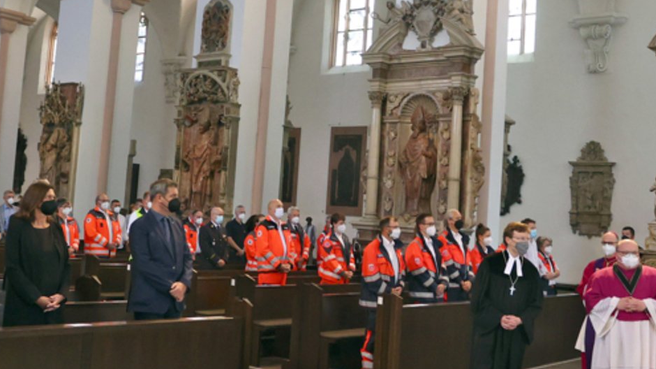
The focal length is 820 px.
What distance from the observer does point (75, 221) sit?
1474 cm

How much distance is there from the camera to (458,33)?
12107 millimetres

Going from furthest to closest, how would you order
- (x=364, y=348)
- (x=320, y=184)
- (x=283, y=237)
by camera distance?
(x=320, y=184)
(x=283, y=237)
(x=364, y=348)

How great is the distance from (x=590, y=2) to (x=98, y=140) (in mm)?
10952

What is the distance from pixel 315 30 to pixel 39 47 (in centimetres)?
1236

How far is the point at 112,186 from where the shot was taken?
17.5 meters

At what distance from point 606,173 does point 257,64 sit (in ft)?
26.1

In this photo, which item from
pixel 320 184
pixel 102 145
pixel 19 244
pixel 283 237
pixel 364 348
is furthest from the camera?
pixel 320 184

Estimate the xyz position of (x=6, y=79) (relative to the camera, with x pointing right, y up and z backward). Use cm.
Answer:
(-769, 250, -2002)

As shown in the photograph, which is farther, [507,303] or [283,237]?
[283,237]

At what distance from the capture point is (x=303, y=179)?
23.0 m

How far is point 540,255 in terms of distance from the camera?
11.1 m

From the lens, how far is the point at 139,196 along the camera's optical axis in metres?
25.7

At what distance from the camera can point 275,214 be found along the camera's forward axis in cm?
1079

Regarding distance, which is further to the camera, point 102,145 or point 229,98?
point 102,145

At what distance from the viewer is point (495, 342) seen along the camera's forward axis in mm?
6170

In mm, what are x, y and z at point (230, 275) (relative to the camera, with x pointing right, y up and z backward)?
(-1212, -1134, -10266)

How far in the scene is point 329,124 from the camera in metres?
22.5

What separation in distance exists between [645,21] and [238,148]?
29.9 feet

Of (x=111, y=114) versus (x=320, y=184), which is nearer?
(x=111, y=114)

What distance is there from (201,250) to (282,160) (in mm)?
3021

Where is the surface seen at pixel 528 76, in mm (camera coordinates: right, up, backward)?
(4617, 2468, -18923)

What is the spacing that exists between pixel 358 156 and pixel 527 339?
1539cm
